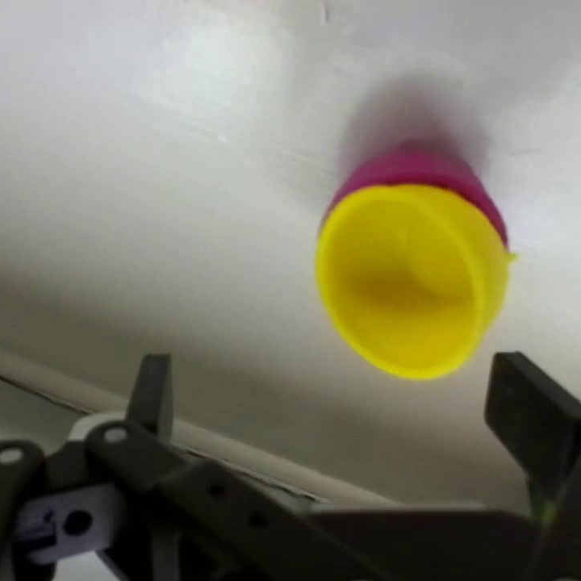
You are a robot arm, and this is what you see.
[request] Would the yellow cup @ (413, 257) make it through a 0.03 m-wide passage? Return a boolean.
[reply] false
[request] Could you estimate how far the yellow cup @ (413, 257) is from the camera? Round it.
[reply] About 7 in from the camera.
